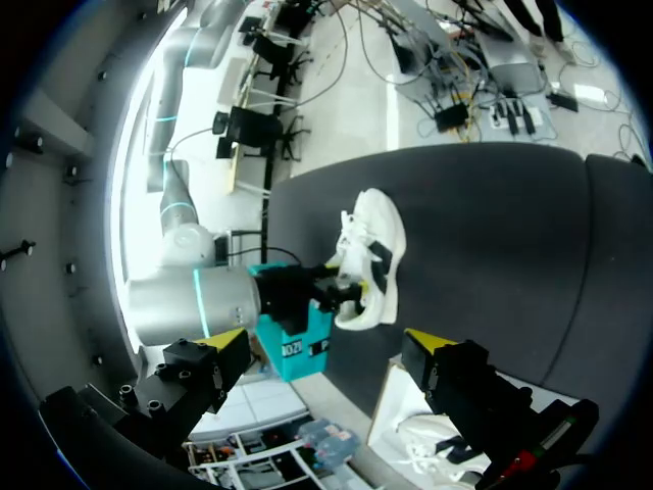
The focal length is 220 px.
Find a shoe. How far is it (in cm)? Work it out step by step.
Pixel: (370, 247)
Endpoints: (355, 329), (374, 188)
Size in pixels = sqrt((374 - 355)^2 + (329 - 188)^2) = 142 px
Actual size: about 28.8 cm
Distance = focal length * actual size / size in pixels = 220 * 28.8 / 142 = 44.6 cm
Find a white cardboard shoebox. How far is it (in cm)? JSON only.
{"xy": [402, 400], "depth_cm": 38.1}
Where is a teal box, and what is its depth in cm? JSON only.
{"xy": [298, 356], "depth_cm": 59.8}
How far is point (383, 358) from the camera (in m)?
0.458
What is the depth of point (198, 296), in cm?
22.4
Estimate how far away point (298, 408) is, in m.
2.532
